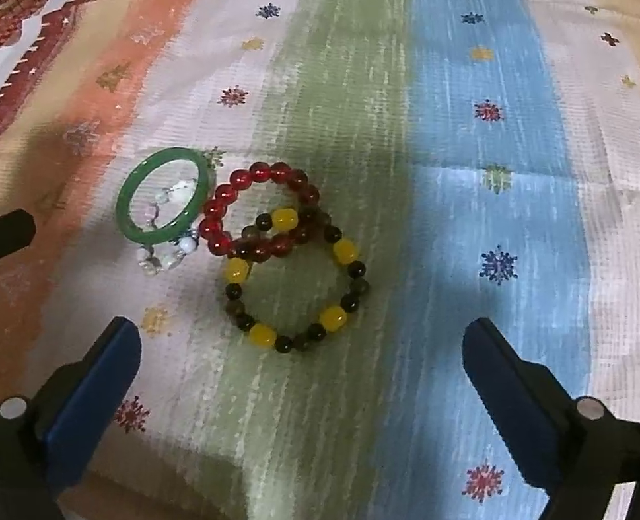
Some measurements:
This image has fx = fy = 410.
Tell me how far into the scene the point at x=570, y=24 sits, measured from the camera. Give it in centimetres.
28.3 cm
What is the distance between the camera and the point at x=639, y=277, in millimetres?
198 mm
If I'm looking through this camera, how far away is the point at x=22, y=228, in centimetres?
15.4 cm
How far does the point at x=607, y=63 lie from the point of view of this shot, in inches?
10.3 in
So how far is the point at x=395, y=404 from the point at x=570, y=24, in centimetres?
36.6 cm
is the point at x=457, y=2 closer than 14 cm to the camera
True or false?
false
